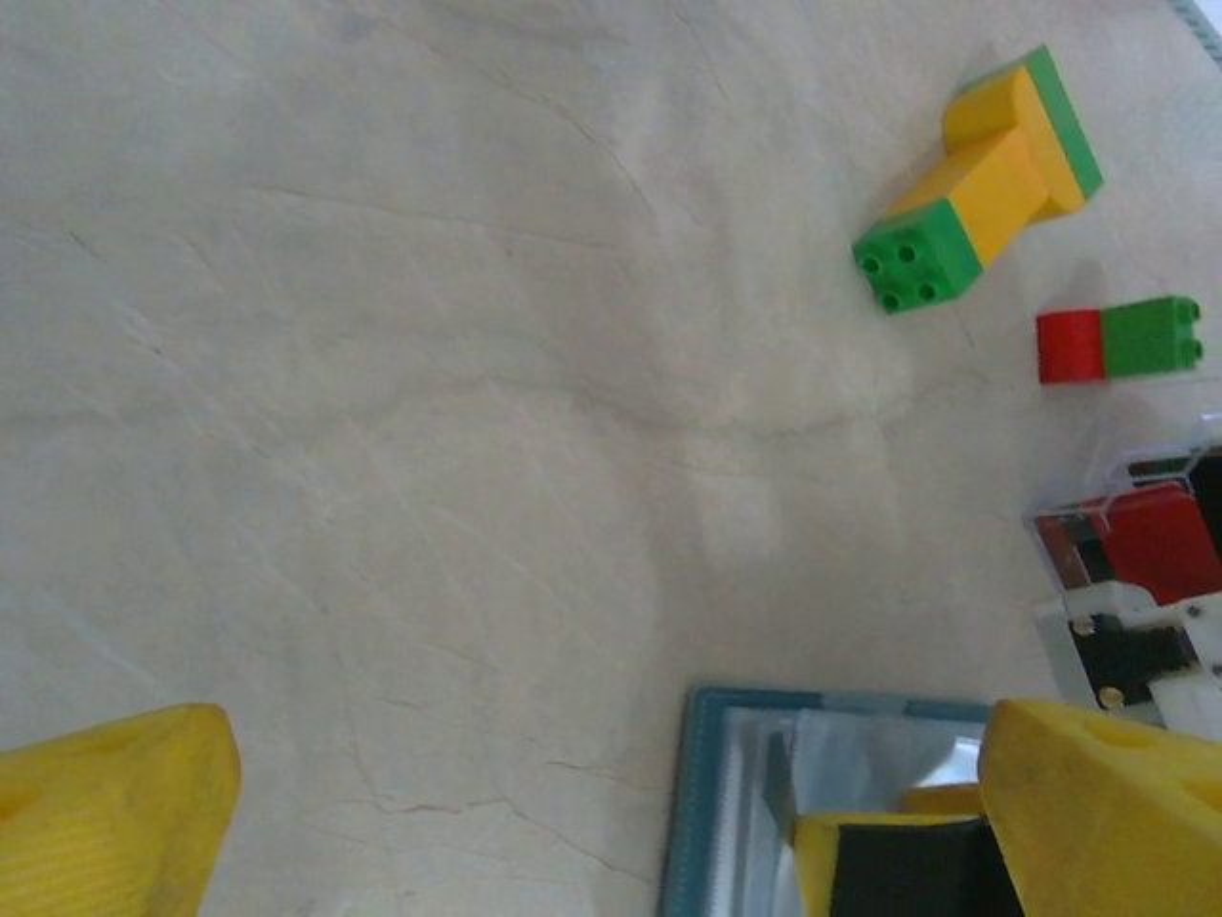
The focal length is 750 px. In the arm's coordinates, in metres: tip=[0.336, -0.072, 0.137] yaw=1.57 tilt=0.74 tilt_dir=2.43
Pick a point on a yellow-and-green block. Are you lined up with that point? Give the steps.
Yellow-and-green block: at (1020, 167)
Going straight down, the gripper lands at: (369, 631)
Gap right in the image ~ 0.233 m
Gap up in the image ~ 0.163 m
Image right, in the arm's axes = (cos(yaw), sin(yaw)) = (cos(1.57), sin(1.57)) = (0.001, 1.000)
Image up, in the arm's axes = (-sin(yaw), cos(yaw)) = (-1.000, 0.001)
Move = gap right * image right + gap up * image up = 0.233 * (0.001, 1.000) + 0.163 * (-1.000, 0.001) = (-0.163, 0.233) m
Goal = tip + move = (0.336, -0.072) + (-0.163, 0.233) = (0.173, 0.161) m
Length of the move = sqrt((-0.163)**2 + 0.233**2) = 0.284 m
Lined up (within 0.02 m)? 0.284 >= 0.02, so no
